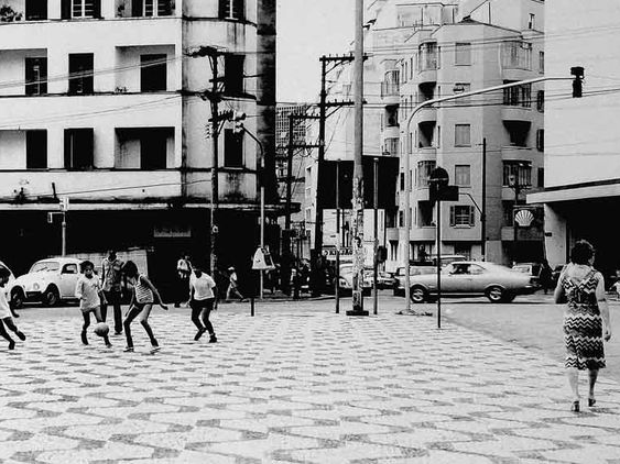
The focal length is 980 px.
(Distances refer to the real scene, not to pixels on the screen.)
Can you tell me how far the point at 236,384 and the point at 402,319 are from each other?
525 inches

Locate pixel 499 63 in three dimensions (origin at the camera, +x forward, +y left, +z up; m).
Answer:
(65.71, -12.67, 11.31)

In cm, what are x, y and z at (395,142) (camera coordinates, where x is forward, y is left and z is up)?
(7887, -691, 722)

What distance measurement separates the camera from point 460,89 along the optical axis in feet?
215

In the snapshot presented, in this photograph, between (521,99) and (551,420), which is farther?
(521,99)

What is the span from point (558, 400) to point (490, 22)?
2507 inches

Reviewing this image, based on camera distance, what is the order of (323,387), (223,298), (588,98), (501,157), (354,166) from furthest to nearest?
(501,157) → (588,98) → (223,298) → (354,166) → (323,387)

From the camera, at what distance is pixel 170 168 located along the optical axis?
132 feet

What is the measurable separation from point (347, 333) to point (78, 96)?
24.2 meters

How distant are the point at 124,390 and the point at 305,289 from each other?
34.0m

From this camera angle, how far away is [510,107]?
217 feet

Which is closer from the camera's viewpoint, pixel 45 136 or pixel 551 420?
pixel 551 420

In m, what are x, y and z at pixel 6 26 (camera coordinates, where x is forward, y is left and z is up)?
(41.52, 12.95, 8.75)

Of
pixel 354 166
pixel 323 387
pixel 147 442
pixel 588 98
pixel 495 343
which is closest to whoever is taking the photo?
pixel 147 442

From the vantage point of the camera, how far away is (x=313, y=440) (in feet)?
27.7

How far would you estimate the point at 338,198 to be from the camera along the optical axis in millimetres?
28439

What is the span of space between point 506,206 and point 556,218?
16593 millimetres

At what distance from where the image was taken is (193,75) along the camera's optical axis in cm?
4062

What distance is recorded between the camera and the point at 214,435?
8636 millimetres

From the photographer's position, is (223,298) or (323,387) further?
(223,298)

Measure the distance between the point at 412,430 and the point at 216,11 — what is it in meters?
33.9

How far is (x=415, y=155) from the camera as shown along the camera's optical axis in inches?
2758

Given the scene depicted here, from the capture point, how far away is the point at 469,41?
6561cm
